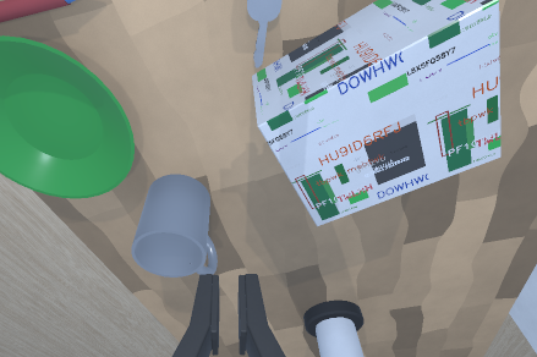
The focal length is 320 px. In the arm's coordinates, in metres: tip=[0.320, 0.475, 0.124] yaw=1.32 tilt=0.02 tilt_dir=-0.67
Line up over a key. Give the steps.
Key: pixel (263, 14)
Where the gripper would land: (230, 83)
Gap right in the image ≈ 0.022 m
Gap up in the image ≈ 0.049 m
Image right, in the arm's axes = (cos(yaw), sin(yaw)) = (cos(1.32), sin(1.32)) = (0.248, 0.969)
Image up, in the arm's axes = (-sin(yaw), cos(yaw)) = (-0.969, 0.248)
Move = gap right · image right + gap up · image up = 0.022 · (0.248, 0.969) + 0.049 · (-0.969, 0.248) = (-0.042, 0.033) m
Goal = tip + move = (0.320, 0.475) + (-0.042, 0.033) = (0.278, 0.508) m
Length of the move = √((-0.042)² + 0.033²) = 0.053 m
Lined up already (within 0.02 m)? 0.053 ≥ 0.02, so no
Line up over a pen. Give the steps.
Pen: pixel (3, 11)
Where the gripper would land: (230, 83)
Gap right in the image ≈ -0.151 m
Gap up in the image ≈ 0.049 m
Image right, in the arm's axes = (cos(yaw), sin(yaw)) = (cos(1.32), sin(1.32)) = (0.248, 0.969)
Image up, in the arm's axes = (-sin(yaw), cos(yaw)) = (-0.969, 0.248)
Move = gap right · image right + gap up · image up = -0.151 · (0.248, 0.969) + 0.049 · (-0.969, 0.248) = (-0.085, -0.134) m
Goal = tip + move = (0.320, 0.475) + (-0.085, -0.134) = (0.235, 0.341) m
Length of the move = √((-0.085)² + (-0.134)²) = 0.159 m
Lined up already (within 0.02 m)? 0.159 ≥ 0.02, so no
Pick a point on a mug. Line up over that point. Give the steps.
Mug: pixel (179, 215)
Where the gripper would land: (230, 83)
Gap right in the image ≈ -0.044 m
Gap up in the image ≈ -0.091 m
Image right, in the arm's axes = (cos(yaw), sin(yaw)) = (cos(1.32), sin(1.32)) = (0.248, 0.969)
Image up, in the arm's axes = (-sin(yaw), cos(yaw)) = (-0.969, 0.248)
Move = gap right · image right + gap up · image up = -0.044 · (0.248, 0.969) + (-0.091) · (-0.969, 0.248) = (0.077, -0.065) m
Goal = tip + move = (0.320, 0.475) + (0.077, -0.065) = (0.397, 0.410) m
Length of the move = √(0.077² + (-0.065)²) = 0.101 m
Lined up already (within 0.02 m)? 0.101 ≥ 0.02, so no
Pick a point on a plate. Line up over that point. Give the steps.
Plate: pixel (38, 116)
Where the gripper would land: (230, 83)
Gap right in the image ≈ -0.163 m
Gap up in the image ≈ -0.028 m
Image right, in the arm's axes = (cos(yaw), sin(yaw)) = (cos(1.32), sin(1.32)) = (0.248, 0.969)
Image up, in the arm's axes = (-sin(yaw), cos(yaw)) = (-0.969, 0.248)
Move = gap right · image right + gap up · image up = -0.163 · (0.248, 0.969) + (-0.028) · (-0.969, 0.248) = (-0.013, -0.165) m
Goal = tip + move = (0.320, 0.475) + (-0.013, -0.165) = (0.307, 0.310) m
Length of the move = √((-0.013)² + (-0.165)²) = 0.166 m
Lined up already (within 0.02 m)? 0.166 ≥ 0.02, so no
